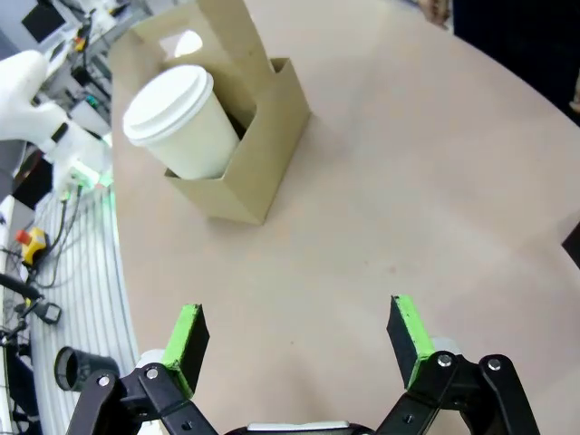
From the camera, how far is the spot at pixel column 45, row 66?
601 mm
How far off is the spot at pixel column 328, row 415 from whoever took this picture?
255 mm
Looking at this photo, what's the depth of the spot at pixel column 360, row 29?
485 mm
